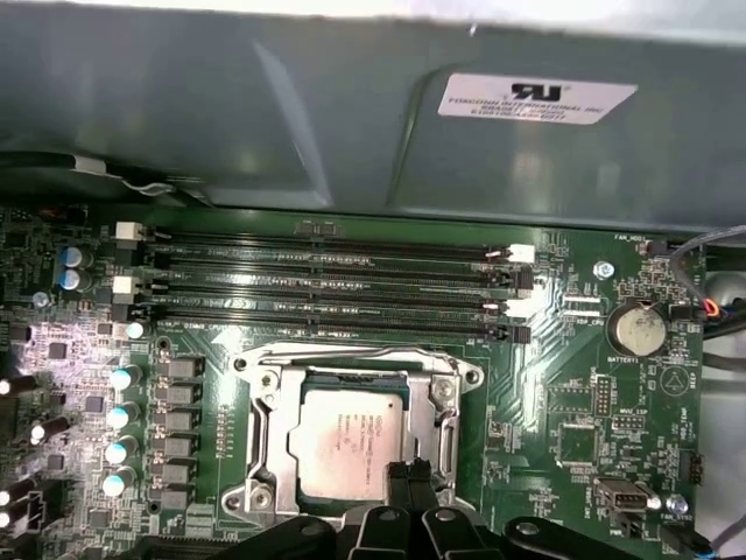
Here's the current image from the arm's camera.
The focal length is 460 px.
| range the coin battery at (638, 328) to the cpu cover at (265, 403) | 15 cm |
